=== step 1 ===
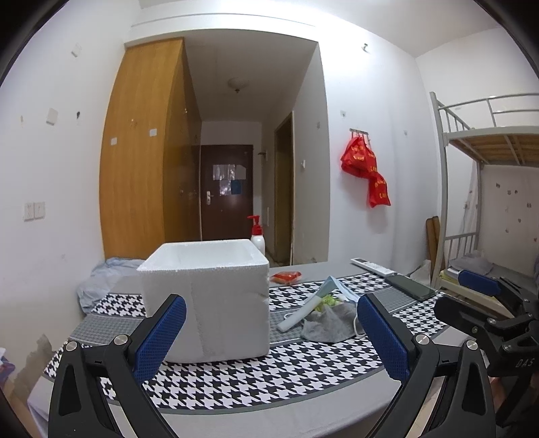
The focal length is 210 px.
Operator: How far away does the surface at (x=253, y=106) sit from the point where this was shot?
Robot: 3.03 m
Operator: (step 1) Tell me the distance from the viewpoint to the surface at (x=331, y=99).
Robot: 1.43 m
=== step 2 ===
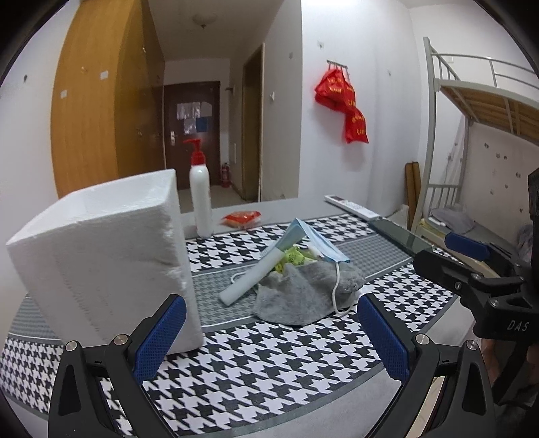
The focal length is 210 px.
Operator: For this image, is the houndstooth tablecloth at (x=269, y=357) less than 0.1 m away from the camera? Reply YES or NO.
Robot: NO
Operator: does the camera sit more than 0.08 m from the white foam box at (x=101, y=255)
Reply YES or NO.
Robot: YES
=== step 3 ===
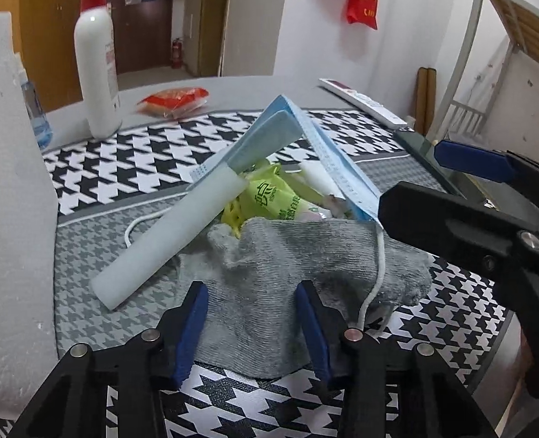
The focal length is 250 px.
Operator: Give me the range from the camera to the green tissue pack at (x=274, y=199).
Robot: 0.13 m
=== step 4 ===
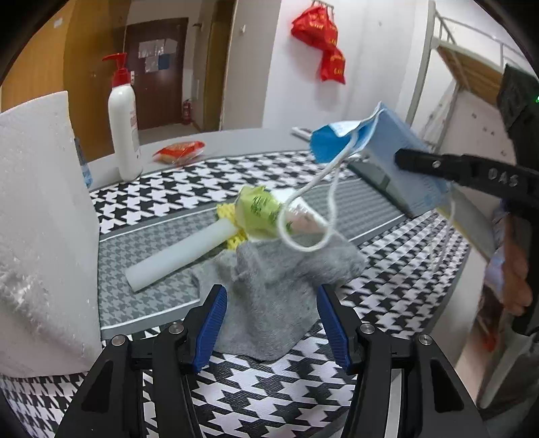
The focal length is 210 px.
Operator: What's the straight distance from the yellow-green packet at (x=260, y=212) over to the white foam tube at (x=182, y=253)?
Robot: 0.07 m
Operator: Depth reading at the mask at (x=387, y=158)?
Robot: 0.15 m
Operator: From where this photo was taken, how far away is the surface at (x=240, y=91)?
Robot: 1.36 m
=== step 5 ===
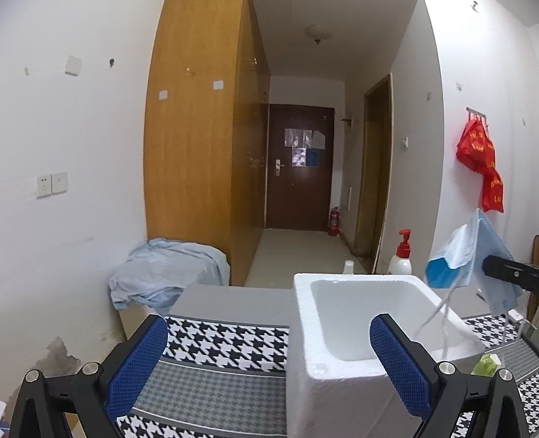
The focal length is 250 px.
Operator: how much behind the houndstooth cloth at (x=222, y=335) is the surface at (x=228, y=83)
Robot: 0.88 m
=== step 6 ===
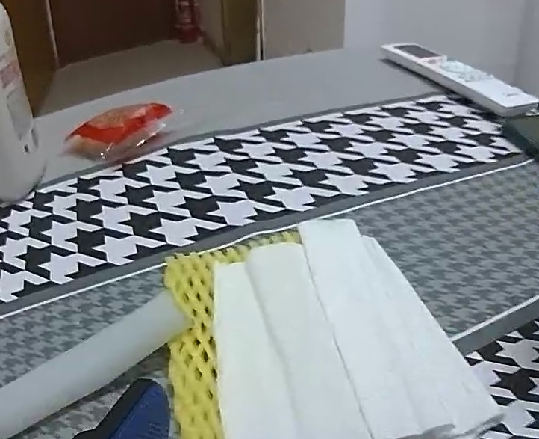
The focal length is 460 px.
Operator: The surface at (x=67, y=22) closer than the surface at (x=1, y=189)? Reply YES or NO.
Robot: NO
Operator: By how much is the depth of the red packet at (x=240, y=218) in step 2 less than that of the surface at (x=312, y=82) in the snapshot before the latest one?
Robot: 3.10 m
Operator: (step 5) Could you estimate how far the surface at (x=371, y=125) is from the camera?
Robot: 2.56 m
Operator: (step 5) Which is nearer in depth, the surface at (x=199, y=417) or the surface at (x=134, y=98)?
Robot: The surface at (x=199, y=417)
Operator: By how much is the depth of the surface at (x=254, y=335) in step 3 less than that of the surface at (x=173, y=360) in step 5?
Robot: 0.22 m
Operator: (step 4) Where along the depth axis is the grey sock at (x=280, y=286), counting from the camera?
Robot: 0.14 m
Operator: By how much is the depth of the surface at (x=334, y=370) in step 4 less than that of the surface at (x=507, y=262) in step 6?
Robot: 0.10 m
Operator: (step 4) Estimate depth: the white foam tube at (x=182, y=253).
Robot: 0.16 m
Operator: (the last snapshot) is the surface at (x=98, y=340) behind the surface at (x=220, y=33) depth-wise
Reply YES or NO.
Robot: NO
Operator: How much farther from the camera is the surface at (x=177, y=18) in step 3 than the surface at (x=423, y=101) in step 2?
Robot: 0.92 m
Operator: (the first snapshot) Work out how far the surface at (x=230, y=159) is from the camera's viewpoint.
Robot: 3.84 m
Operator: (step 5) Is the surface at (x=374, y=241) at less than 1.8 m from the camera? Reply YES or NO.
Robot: NO
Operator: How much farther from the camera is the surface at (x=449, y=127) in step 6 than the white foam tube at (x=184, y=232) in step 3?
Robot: 0.22 m
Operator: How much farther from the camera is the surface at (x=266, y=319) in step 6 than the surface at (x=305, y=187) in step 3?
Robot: 0.05 m
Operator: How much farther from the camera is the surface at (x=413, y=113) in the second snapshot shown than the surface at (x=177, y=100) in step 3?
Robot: 1.33 m
